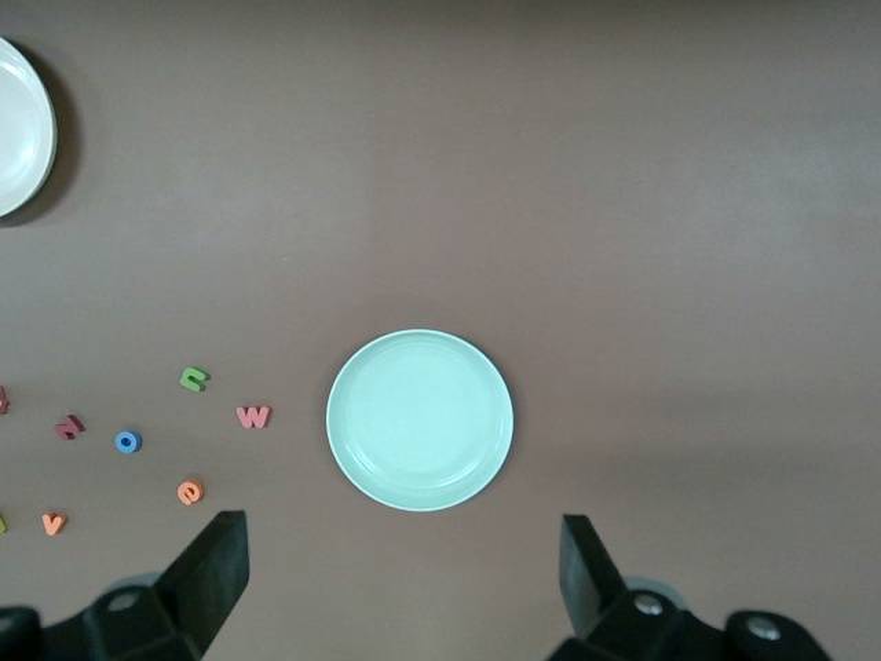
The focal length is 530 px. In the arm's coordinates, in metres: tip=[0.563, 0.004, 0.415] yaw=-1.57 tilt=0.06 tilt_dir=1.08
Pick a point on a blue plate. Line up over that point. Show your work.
Blue plate: pixel (420, 412)
Where the gripper would land: (449, 354)
Error right in the image ~ -0.034 m
Error up in the image ~ -0.064 m
Image right, in the arm's axes = (cos(yaw), sin(yaw)) = (cos(-1.57), sin(-1.57)) = (0.001, -1.000)
Image up, in the arm's axes = (-sin(yaw), cos(yaw)) = (1.000, 0.001)
Move = error right * image right + error up * image up = -0.034 * (0.001, -1.000) + (-0.064) * (1.000, 0.001) = (-0.064, 0.034) m
Goal = tip + move = (0.563, 0.004) + (-0.064, 0.034) = (0.499, 0.038) m
Length of the move = sqrt((-0.064)**2 + 0.034**2) = 0.072 m
Lined up to begin with (within 0.02 m)? 0.072 >= 0.02, so no
